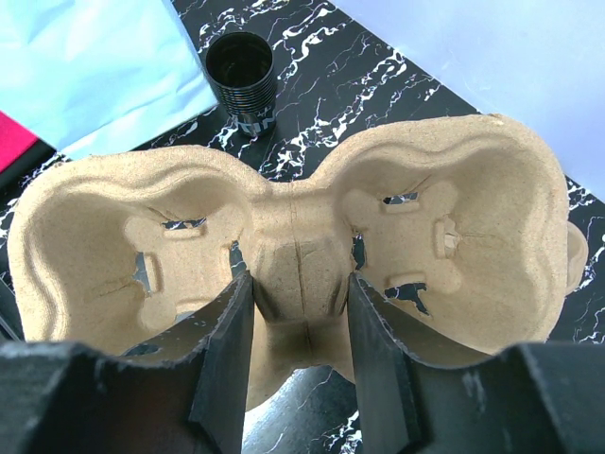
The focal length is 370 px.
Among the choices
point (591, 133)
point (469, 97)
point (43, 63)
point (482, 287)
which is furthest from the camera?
point (469, 97)

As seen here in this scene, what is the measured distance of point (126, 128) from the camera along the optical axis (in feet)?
1.553

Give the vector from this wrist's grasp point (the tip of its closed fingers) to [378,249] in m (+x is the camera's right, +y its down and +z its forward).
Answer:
(0.037, -0.011, 0.030)

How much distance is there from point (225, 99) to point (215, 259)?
0.368m

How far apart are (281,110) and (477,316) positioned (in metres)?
0.515

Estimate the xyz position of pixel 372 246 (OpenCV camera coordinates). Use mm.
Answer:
(32, 7, 179)

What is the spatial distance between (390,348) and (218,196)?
0.100 meters

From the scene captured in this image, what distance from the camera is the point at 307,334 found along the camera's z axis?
0.473 feet

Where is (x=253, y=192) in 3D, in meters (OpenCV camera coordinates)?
(-0.018, -0.013, 0.130)

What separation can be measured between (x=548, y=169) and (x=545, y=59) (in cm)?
42.9

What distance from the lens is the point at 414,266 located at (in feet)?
0.598

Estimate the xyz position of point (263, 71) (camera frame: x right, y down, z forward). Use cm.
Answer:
(-6.1, -22.5, 52.1)

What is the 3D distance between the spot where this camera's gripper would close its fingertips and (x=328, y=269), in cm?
1.8

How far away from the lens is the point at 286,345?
144 millimetres

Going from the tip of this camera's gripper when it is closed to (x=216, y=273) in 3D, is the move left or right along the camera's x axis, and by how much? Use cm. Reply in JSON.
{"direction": "left", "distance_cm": 4.0}

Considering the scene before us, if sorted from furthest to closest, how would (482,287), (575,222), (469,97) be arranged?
1. (469,97)
2. (575,222)
3. (482,287)

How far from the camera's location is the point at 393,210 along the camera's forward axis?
0.177 metres

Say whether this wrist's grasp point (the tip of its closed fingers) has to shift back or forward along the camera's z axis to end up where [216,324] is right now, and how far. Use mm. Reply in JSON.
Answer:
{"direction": "back", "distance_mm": 58}

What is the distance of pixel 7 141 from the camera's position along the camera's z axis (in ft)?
1.824

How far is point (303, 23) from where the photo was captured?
652 mm

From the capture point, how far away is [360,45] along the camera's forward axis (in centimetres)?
63.8

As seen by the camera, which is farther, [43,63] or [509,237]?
[43,63]

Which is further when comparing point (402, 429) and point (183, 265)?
point (183, 265)

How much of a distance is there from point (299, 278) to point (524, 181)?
0.314 feet

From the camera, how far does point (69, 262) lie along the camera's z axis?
0.467 feet

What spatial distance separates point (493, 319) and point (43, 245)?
18.4 cm

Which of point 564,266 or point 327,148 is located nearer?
point 564,266
